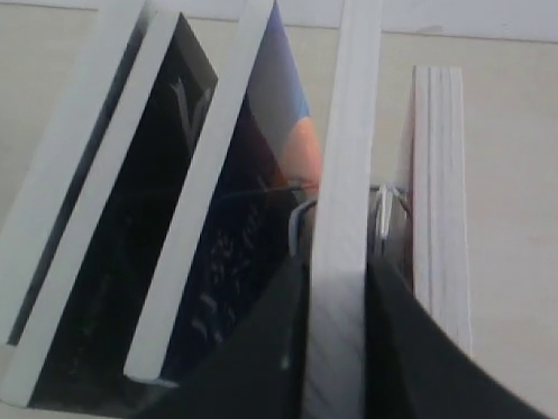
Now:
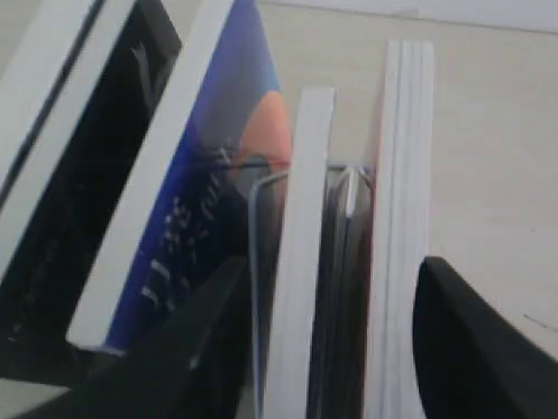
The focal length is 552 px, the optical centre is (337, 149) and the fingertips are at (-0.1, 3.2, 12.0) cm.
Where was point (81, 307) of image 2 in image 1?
[136, 339]
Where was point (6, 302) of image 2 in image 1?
[65, 338]
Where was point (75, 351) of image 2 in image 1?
[129, 384]
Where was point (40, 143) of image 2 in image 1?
[90, 178]
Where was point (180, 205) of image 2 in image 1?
[223, 235]
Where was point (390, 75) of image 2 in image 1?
[420, 99]
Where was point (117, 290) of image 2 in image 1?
[169, 322]
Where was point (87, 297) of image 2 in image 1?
[141, 328]
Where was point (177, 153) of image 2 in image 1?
[219, 184]
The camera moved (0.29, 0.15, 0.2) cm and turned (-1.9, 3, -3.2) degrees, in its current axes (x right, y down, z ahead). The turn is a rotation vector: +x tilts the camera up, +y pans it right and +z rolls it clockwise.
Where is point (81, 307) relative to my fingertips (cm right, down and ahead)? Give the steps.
In image 1: (136, 339)
Lens distortion: small
Without the rotation = (136, 339) rotated by (1.9, -3, 3.2) degrees = (95, 310)
Shift in x = 95 - 81 = 14 px
Pixels from centre = 95 - 337 = -242 px
Depth = (focal length · move right - pixels from centre · move ahead) / shift = (552 · 0.29 - (-242) · 0.2) / 14 = (160.08 - (-48.4)) / 14 = 208.48 / 14 = 14.9 cm
Right of the camera = (x - centre x) · depth / focal length = (81 - 337) · 14.9 / 552 = -6.9 cm
Down from the camera = (y - centre y) · depth / focal length = (307 - 149) · 14.9 / 552 = 4.3 cm
Offset = (right, down, depth) - fingertips = (-6.9, 4.3, 14.9) - (-0.1, 3.2, 12.0) = (-6.8, 1.1, 2.9) cm
Between the fingers? no
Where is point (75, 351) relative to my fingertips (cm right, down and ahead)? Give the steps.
In image 1: (129, 384)
Lens distortion: small
Without the rotation = (129, 384) rotated by (1.9, -3, 3.2) degrees = (86, 355)
Shift in x = 86 - 75 = 11 px
Pixels from centre = 86 - 337 = -251 px
Depth = (focal length · move right - pixels from centre · move ahead) / shift = (552 · 0.29 - (-251) · 0.2) / 11 = (160.08 - (-50.2)) / 11 = 210.28 / 11 = 19.1 cm
Right of the camera = (x - centre x) · depth / focal length = (75 - 337) · 19.1 / 552 = -9.1 cm
Down from the camera = (y - centre y) · depth / focal length = (351 - 149) · 19.1 / 552 = 7.0 cm
Offset = (right, down, depth) - fingertips = (-9.1, 7.0, 19.1) - (-0.1, 3.2, 12.0) = (-9.0, 3.8, 7.1) cm
Between the fingers? no
